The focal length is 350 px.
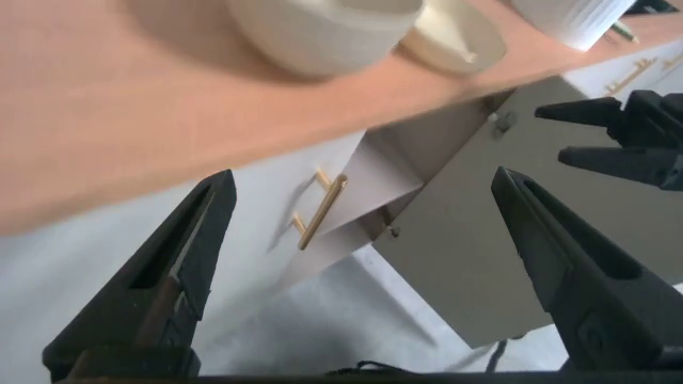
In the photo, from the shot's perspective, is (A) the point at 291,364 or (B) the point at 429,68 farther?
(A) the point at 291,364

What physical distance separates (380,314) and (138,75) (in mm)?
948

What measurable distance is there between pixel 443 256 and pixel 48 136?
0.79 m

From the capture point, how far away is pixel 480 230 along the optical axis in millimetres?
722

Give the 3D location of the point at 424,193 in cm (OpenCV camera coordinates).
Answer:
(19.6, -0.8, 79.7)

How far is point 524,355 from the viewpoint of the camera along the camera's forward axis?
1093 millimetres

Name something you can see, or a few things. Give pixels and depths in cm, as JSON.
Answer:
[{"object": "bowl", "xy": [320, 32], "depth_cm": 21.8}, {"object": "plate", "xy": [459, 32], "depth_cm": 43.1}]

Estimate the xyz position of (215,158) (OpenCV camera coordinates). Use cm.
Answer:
(-6.6, -2.1, 18.5)

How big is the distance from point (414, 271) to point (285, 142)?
0.78 meters

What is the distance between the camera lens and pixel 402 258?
3.052 ft

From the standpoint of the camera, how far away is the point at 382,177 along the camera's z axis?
73.9cm

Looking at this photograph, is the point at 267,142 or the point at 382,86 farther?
the point at 382,86

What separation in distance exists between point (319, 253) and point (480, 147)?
0.45m

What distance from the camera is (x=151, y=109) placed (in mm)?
191

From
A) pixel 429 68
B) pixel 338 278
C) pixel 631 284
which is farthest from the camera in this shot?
pixel 338 278

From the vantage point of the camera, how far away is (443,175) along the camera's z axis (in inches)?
29.41

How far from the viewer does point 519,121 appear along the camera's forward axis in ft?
1.93

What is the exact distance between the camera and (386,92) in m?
0.29
